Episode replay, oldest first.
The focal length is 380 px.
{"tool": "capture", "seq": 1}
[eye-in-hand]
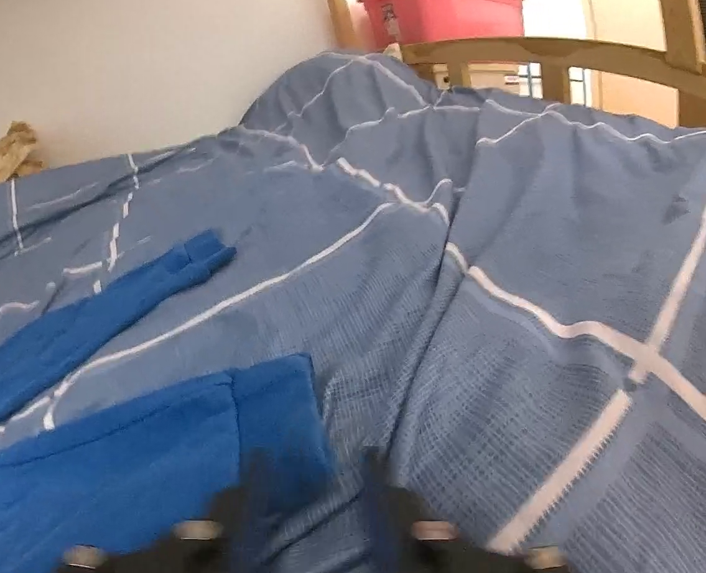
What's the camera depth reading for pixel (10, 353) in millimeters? roughly 290 millimeters
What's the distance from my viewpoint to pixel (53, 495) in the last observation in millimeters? roughly 129 millimeters
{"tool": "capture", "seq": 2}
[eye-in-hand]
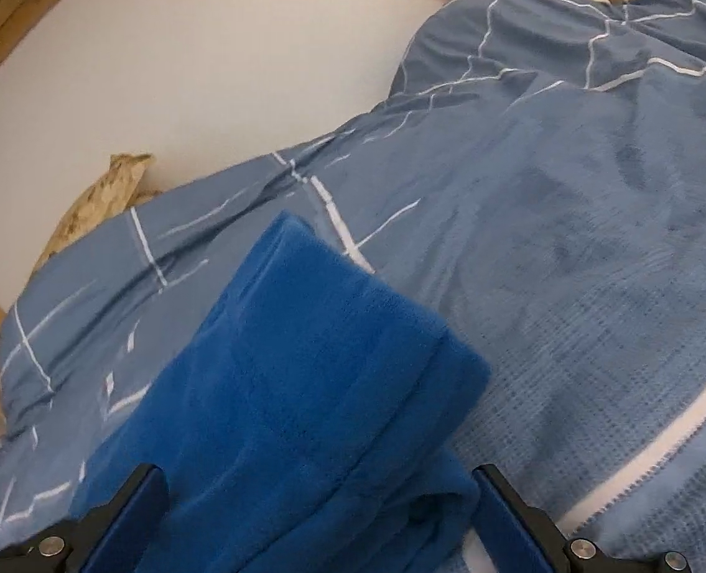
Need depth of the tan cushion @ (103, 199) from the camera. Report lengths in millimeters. roughly 660 millimeters
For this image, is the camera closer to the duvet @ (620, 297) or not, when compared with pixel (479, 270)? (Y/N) Y
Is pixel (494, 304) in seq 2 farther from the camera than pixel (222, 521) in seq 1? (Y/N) Y
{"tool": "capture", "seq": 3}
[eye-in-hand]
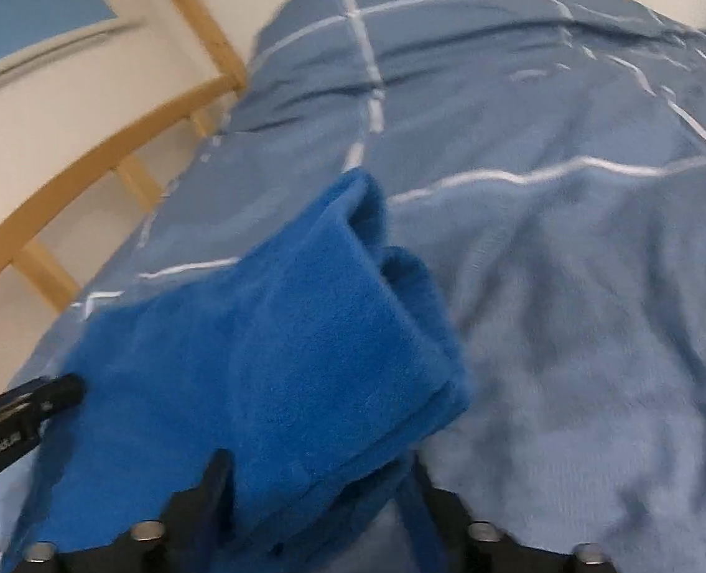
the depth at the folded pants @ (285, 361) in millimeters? roughly 103 millimeters
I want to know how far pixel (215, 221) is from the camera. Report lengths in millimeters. roughly 362 millimeters
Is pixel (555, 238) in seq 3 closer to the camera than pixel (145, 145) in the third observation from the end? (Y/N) Y
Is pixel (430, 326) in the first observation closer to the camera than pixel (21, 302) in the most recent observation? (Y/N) Y
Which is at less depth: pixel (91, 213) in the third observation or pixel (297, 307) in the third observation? pixel (297, 307) in the third observation
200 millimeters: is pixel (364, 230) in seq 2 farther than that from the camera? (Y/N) Y
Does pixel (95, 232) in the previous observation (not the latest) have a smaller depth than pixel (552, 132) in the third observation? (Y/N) N
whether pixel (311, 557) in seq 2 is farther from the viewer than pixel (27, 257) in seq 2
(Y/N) N
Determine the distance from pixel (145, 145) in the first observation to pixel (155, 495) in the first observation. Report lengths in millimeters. roughly 1190 millimeters
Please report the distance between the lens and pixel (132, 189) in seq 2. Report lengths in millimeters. roughly 667 millimeters
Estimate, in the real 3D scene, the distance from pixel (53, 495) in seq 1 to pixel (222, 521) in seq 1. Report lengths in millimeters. roughly 144 millimeters
